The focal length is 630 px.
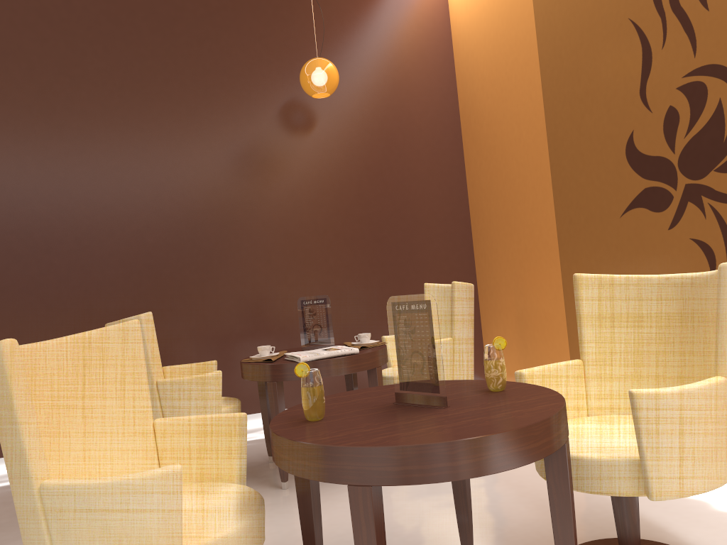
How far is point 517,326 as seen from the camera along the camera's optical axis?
15.7 feet

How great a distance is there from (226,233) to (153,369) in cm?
203

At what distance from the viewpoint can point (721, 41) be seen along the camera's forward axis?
2.57 meters

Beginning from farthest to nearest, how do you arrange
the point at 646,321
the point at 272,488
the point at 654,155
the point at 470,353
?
the point at 470,353
the point at 272,488
the point at 654,155
the point at 646,321

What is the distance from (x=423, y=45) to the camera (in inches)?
217

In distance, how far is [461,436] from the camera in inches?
58.7

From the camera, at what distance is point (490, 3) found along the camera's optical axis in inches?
186

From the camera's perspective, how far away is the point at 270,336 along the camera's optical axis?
5129 mm

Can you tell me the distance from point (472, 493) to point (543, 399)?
55.7 inches

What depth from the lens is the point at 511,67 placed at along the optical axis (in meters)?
4.47

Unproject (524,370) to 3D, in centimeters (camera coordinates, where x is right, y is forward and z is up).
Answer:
(60, 236, -37)

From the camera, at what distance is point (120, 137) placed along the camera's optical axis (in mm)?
4830

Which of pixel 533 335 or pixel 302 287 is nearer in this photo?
pixel 533 335

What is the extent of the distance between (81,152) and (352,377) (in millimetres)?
2663

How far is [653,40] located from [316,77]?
2.39m

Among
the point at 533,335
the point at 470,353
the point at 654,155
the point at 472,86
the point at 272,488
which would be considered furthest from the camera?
the point at 472,86

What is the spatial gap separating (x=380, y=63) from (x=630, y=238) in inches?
117

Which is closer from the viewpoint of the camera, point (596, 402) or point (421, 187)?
point (596, 402)

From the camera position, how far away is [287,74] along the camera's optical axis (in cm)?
525

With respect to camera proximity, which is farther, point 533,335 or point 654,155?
point 533,335

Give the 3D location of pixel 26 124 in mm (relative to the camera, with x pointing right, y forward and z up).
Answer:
(-2449, 4577, 1076)

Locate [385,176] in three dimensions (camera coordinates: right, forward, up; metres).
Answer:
(0.19, 5.41, 0.83)

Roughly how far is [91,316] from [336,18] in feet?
10.3
